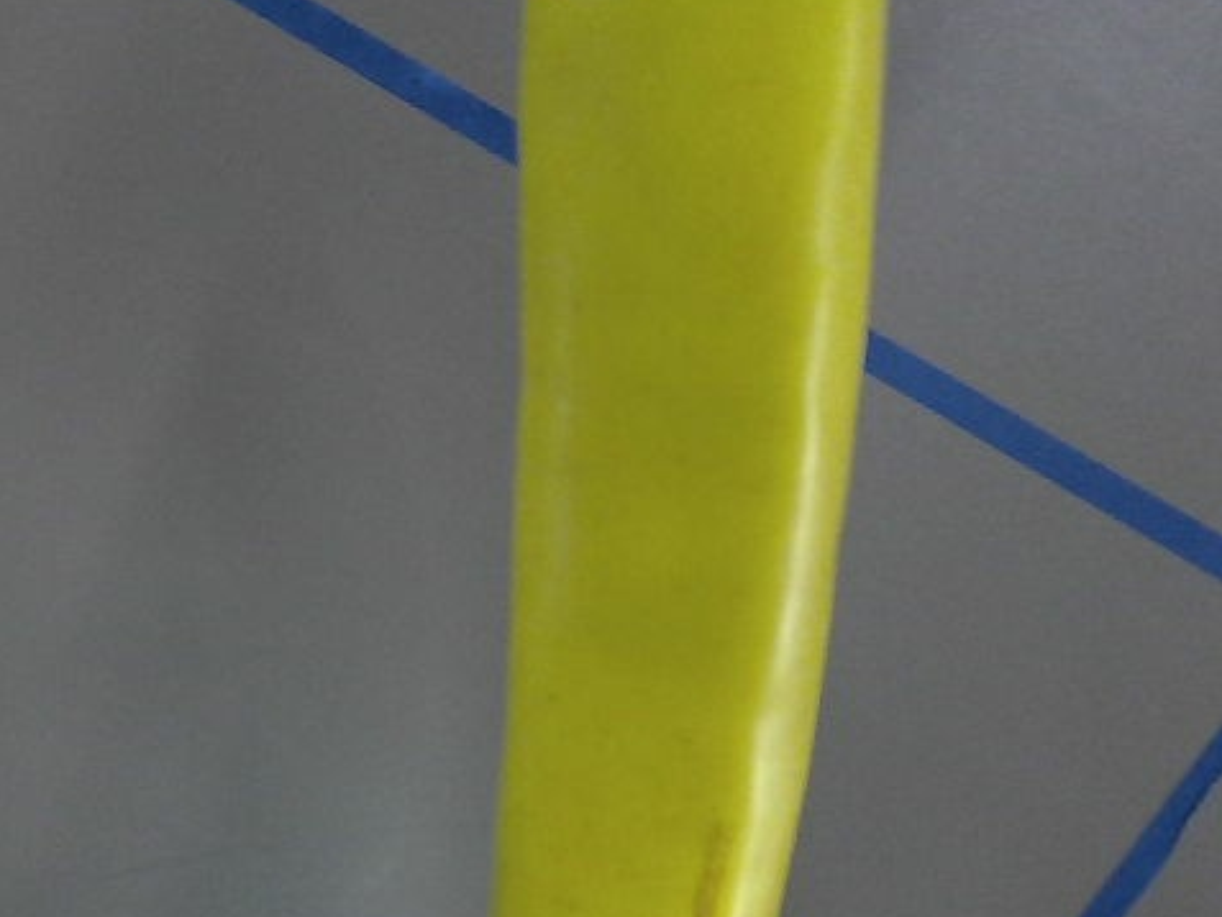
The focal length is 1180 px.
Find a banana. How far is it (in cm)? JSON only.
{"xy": [700, 73], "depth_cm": 10.9}
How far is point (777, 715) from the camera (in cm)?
12.2
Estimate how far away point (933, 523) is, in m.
0.315
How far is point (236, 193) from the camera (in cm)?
31.6
